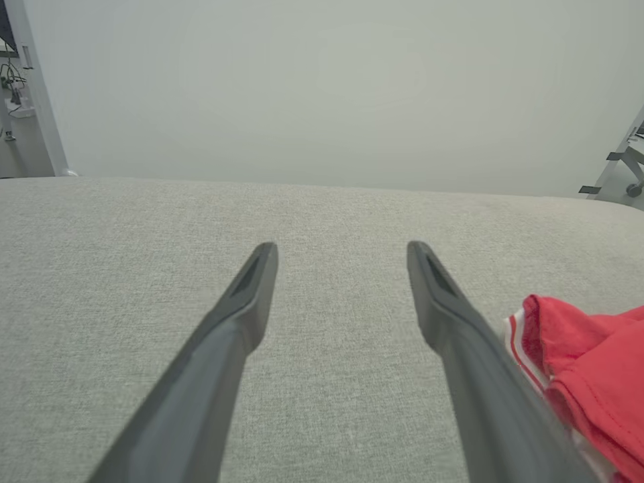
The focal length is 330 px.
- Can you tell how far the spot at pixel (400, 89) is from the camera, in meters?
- 0.588 meters.
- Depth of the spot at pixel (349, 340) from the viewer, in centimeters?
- 22.6 centimeters.
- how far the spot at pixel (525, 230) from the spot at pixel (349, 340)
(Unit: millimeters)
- 292 millimeters.
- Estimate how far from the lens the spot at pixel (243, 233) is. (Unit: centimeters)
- 30.9 centimeters.
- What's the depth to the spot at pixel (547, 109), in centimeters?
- 64.5 centimeters.
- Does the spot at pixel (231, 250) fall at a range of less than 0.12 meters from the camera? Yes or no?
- No.
